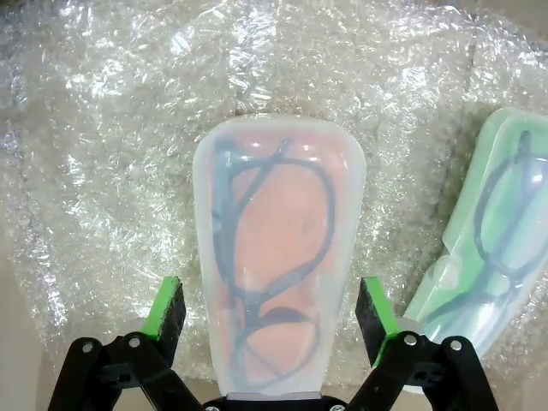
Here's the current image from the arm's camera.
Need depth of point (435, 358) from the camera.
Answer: 8.4 centimetres
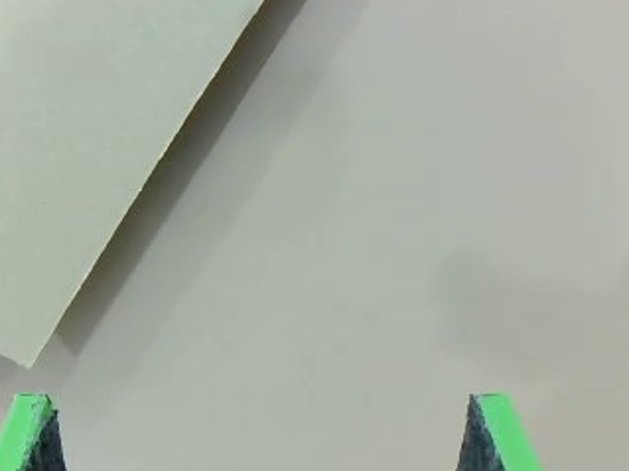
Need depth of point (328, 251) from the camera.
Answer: 35.7 centimetres
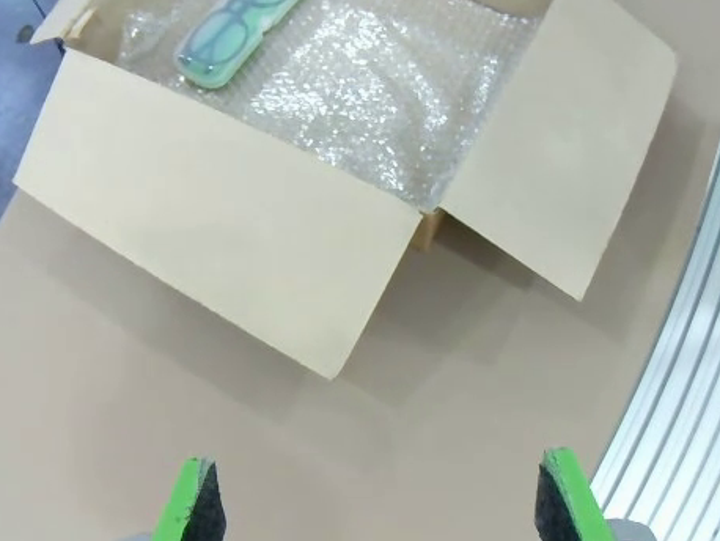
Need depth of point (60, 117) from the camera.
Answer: 42.3 centimetres
